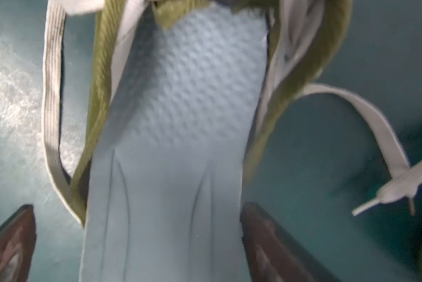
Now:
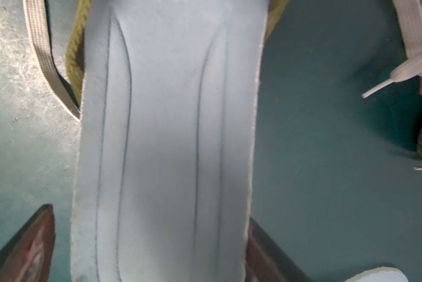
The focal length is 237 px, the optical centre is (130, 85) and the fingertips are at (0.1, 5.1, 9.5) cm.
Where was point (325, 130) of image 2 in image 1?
[321, 242]
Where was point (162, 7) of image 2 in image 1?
[157, 151]
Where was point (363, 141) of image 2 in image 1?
[361, 257]
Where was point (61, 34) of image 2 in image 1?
[70, 132]
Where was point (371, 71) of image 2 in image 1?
[360, 186]
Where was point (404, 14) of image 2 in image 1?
[380, 138]
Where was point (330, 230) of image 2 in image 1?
out of view
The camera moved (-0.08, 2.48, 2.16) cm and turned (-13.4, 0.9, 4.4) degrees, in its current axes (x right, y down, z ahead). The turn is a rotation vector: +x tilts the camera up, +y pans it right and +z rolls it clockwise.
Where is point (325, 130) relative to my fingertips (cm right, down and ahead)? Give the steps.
Same point in image 1: (321, 242)
Lens distortion: small, but non-square pixels can throw off triangulation
Depth ≈ 18.9 cm
Right of the camera ≈ 15.6 cm
Down from the camera ≈ 3.3 cm
Offset = (right, down, depth) - fingertips = (15.6, 3.3, 18.9) - (0.1, 5.1, 9.5) = (15.5, -1.8, 9.4) cm
Between the fingers? no
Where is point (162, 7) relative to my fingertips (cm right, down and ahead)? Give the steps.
Same point in image 1: (157, 151)
Lens distortion: small, but non-square pixels can throw off triangulation
Depth ≈ 7.9 cm
Right of the camera ≈ 1.1 cm
Down from the camera ≈ -2.4 cm
Offset = (right, down, depth) - fingertips = (1.1, -2.4, 7.9) - (0.1, 5.1, 9.5) = (1.0, -7.5, -1.6) cm
Between the fingers? no
